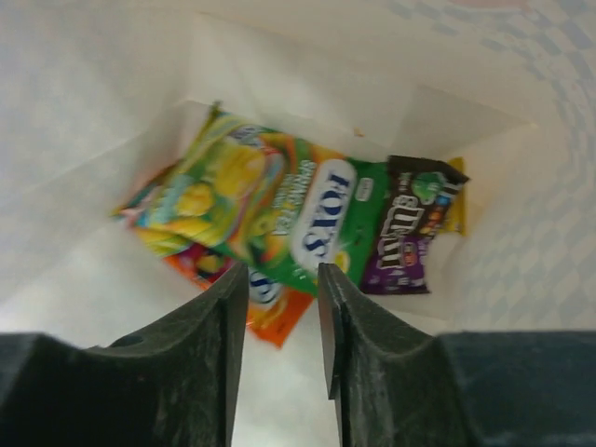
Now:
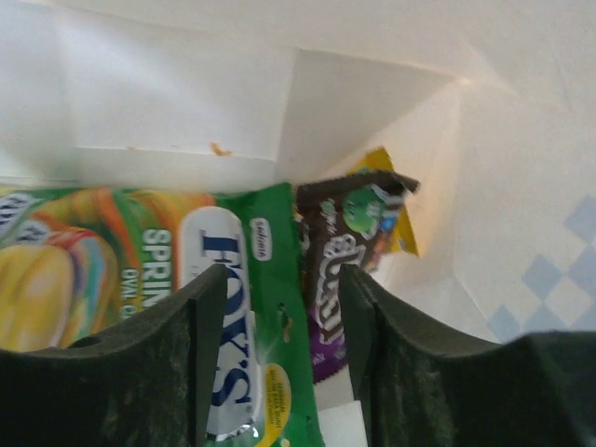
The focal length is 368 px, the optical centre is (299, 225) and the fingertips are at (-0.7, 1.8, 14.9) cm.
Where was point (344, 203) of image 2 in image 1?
[416, 177]
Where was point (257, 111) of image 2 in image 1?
[384, 115]
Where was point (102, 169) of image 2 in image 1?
[294, 126]
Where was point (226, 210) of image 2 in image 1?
[350, 166]
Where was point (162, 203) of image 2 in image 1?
[317, 150]
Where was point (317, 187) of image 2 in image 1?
[399, 159]
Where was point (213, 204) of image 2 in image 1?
[344, 160]
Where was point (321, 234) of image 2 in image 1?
[394, 190]
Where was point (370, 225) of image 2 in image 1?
[429, 196]
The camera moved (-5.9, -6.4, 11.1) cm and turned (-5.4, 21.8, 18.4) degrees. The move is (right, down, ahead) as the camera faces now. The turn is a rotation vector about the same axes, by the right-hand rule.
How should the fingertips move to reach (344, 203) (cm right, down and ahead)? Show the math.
Same point in image 1: (416, 177)
Lens distortion: small
Without the rotation = (416, 177) rotated by (5.4, -21.8, -18.4) degrees = (249, 132)
Disparity in x = 249 - 344 = -95 px
Pixels from centre = 249 - 299 = -50 px
Depth = (focal length × move right - pixels from centre × move ahead) / disparity = (368 × (-5.9) - (-50) × 11.1) / (-95) = (-2171.2 - (-555)) / (-95) = -1616.2 / (-95) = 17.0 cm
Right of the camera = (x - centre x) × depth / focal length = (344 - 299) × 17.0 / 368 = 2.1 cm
Down from the camera = (y - centre y) × depth / focal length = (203 - 225) × 17.0 / 368 = -1.0 cm
Offset = (right, down, depth) - fingertips = (2.1, -1.0, 17.0) - (-0.7, 1.8, 14.9) = (2.8, -2.8, 2.1) cm
Between the fingers? no
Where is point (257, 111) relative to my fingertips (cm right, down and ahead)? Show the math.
Same point in image 1: (384, 115)
Lens distortion: small
Without the rotation = (384, 115) rotated by (5.4, -21.8, -18.4) degrees = (198, 76)
Disparity in x = 198 - 257 = -59 px
Pixels from centre = 198 - 299 = -101 px
Depth = (focal length × move right - pixels from centre × move ahead) / disparity = (368 × (-5.9) - (-101) × 11.1) / (-59) = (-2171.2 - (-1121.1)) / (-59) = -1050.1 / (-59) = 17.8 cm
Right of the camera = (x - centre x) × depth / focal length = (257 - 299) × 17.8 / 368 = -2.0 cm
Down from the camera = (y - centre y) × depth / focal length = (111 - 225) × 17.8 / 368 = -5.5 cm
Offset = (right, down, depth) - fingertips = (-2.0, -5.5, 17.8) - (-0.7, 1.8, 14.9) = (-1.3, -7.3, 2.9) cm
Between the fingers? no
